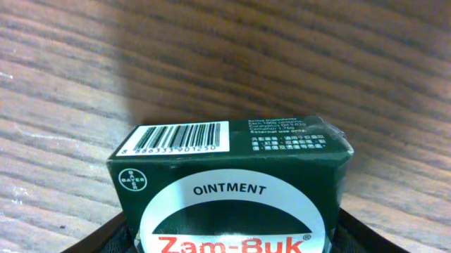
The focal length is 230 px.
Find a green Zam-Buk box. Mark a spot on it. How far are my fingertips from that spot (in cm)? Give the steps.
Where the fingertips would meet: at (224, 207), depth ≈ 9.5 cm
Green Zam-Buk box: at (229, 185), depth ≈ 5.9 cm
Ahead = object depth − fingertip depth = 5.9 − 9.5 = -3.6 cm
Right of the fingertips ≈ 0.2 cm
Down from the fingertips ≈ -1.9 cm
Total distance = √(ahead² + right² + down²) = √((-3.6)² + 0.2² + (-1.9)²) = 4.1 cm
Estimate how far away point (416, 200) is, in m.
0.10
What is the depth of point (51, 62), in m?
0.07
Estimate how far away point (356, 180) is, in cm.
9.2
